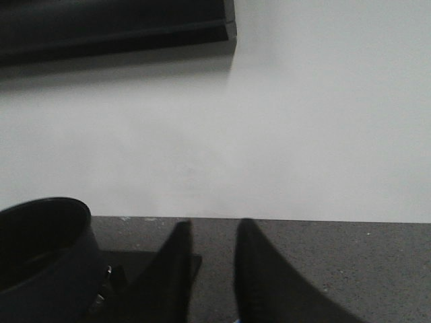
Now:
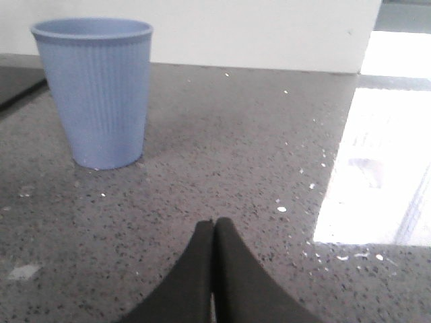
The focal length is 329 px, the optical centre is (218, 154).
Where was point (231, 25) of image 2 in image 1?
[361, 185]
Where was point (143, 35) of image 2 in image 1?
out of view
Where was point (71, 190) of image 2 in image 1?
out of view
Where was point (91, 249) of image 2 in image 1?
out of view
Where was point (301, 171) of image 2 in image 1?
out of view
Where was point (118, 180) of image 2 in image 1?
out of view
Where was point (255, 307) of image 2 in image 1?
on the gripper
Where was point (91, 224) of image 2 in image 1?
out of view
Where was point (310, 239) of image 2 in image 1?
out of view
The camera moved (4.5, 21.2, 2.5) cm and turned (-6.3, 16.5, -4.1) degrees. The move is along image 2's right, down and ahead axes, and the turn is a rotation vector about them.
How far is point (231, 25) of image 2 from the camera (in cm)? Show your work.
Same point in image 1: (361, 185)
Lens distortion: small
Without the rotation = (361, 185) rotated by (6.3, -16.5, 4.1) degrees = (257, 154)
Disparity in y = 154 - 25 = 129 px
Pixels from centre = 154 - 154 = 0 px
Depth = (focal length · move down - pixels from centre · move ahead) / disparity = (329 · 21.2 - 0 · 2.5) / 129 = (6974.8 - 0) / 129 = 6974.8 / 129 = 54.1 cm
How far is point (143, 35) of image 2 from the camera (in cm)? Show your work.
Same point in image 1: out of view, so can't triangulate
Depth ≈ 22.5 cm
